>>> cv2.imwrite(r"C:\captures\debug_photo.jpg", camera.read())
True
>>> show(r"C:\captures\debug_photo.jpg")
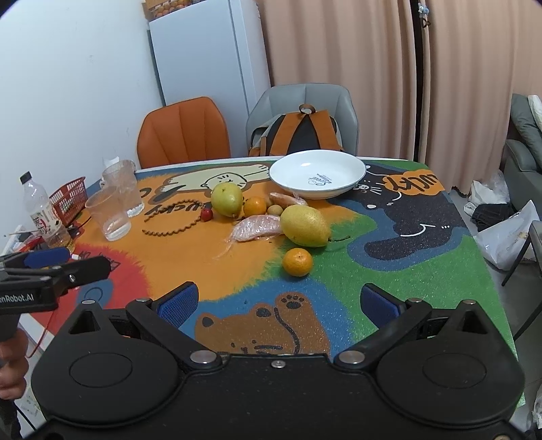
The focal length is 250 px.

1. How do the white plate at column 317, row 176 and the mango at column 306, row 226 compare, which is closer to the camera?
The mango.
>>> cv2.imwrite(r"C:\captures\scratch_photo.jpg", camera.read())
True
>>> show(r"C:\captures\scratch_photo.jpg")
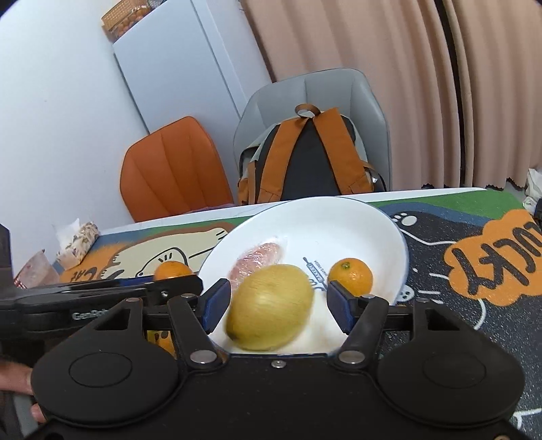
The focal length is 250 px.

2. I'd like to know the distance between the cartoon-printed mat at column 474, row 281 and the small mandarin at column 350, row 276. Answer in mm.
125 millimeters.
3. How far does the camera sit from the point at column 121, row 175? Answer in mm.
927 millimeters.
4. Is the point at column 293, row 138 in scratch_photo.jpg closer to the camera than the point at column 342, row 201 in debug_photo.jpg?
No.
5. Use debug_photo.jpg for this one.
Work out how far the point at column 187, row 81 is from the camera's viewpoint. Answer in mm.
1115 millimeters.
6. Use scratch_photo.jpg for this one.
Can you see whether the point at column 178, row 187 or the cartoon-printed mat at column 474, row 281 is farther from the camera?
The point at column 178, row 187.
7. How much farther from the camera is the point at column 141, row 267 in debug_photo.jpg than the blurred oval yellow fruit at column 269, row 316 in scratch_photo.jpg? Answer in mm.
225 millimeters.
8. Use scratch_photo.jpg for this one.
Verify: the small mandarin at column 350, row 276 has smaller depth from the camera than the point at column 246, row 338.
No.
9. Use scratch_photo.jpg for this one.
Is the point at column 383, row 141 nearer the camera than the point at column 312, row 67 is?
Yes.
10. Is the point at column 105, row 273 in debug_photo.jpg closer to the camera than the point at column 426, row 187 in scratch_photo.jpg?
Yes.
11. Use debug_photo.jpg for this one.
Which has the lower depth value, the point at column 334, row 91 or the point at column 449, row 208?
The point at column 449, row 208.
